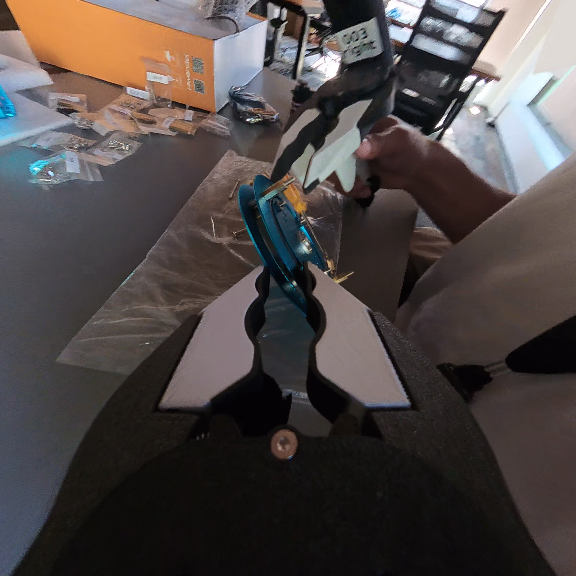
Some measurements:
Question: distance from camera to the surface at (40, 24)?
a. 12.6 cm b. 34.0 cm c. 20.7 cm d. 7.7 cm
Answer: b

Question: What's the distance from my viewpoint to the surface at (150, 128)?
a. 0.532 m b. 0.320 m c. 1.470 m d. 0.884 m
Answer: b

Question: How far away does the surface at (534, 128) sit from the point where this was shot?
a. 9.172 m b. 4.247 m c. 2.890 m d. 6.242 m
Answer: c

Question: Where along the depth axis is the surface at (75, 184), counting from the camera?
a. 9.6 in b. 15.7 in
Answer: a

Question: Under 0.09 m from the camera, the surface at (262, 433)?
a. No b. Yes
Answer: a

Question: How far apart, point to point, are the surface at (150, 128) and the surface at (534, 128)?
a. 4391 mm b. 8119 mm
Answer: a

